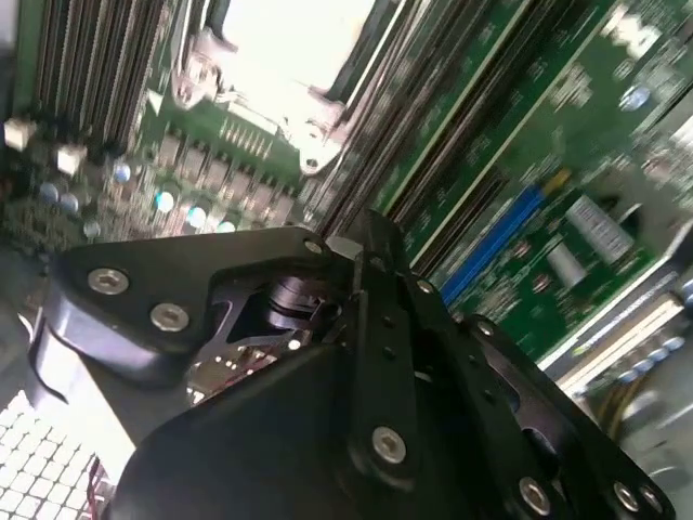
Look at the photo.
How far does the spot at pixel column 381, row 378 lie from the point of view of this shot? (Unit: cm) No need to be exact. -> Roughly 8 centimeters
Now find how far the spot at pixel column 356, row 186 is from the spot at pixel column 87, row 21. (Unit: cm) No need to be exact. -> Roughly 12 centimeters
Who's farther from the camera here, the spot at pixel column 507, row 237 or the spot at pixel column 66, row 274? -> The spot at pixel column 507, row 237
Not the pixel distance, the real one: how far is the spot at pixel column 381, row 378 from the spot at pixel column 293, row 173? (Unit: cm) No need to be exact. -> Roughly 12 centimeters
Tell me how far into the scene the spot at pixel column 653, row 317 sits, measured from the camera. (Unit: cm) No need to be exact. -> Roughly 19 centimeters
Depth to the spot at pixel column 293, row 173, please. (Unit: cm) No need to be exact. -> Roughly 18 centimeters
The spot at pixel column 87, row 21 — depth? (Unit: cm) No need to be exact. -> Roughly 15 centimeters
